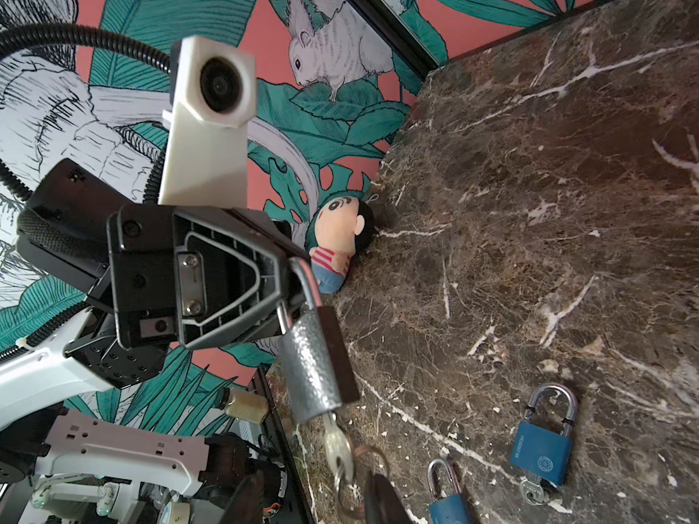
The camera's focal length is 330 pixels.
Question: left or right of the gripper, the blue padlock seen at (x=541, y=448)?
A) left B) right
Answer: B)

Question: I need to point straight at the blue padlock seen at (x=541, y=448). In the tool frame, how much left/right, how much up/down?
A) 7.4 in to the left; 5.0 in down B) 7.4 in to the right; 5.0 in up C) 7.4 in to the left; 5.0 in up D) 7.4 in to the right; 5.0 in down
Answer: D)

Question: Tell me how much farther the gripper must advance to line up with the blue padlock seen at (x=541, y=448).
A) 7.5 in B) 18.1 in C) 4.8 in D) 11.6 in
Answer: C)

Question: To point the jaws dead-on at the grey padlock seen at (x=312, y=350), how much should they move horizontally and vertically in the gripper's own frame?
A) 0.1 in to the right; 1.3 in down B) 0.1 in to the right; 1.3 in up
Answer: B)

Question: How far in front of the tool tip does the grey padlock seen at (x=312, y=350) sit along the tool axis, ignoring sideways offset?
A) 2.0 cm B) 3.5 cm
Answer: A)

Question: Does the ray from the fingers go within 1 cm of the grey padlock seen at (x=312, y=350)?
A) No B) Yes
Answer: A)

